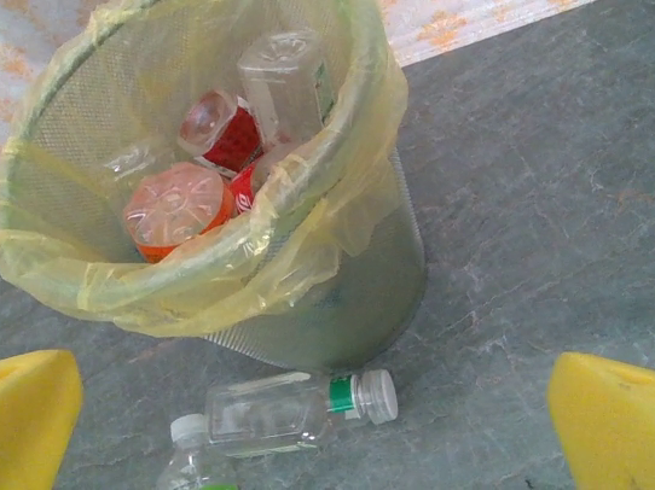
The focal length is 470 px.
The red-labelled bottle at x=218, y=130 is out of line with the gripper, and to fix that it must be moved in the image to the right.
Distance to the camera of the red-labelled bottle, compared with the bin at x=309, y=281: farther.
